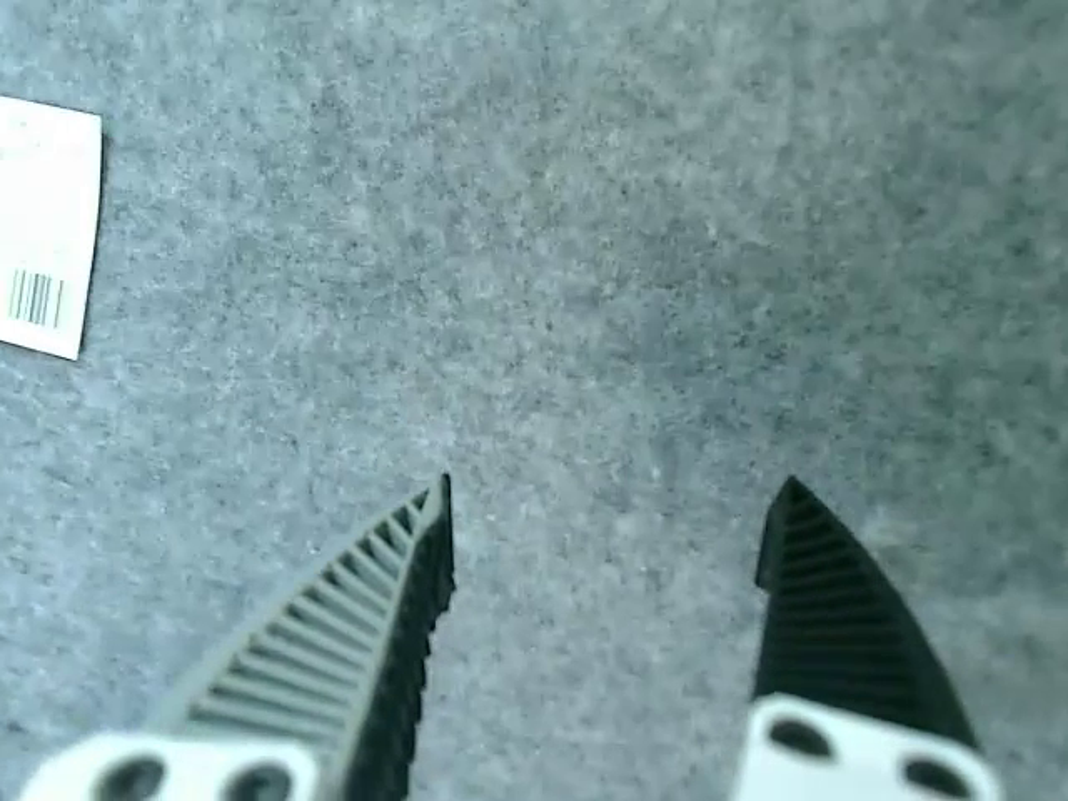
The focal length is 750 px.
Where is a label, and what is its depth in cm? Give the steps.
Location: (42, 226)
Edge pixels: (51, 105), (51, 354)
Size in the image = 354 - 105 = 249 px
Real size ≈ 6.4 cm
Distance = focal length × real size / size in the image = 750 × 6.4 / 249 = 19.3 cm
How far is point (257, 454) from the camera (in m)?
0.193
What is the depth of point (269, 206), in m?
0.184
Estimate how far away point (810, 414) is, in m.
0.163
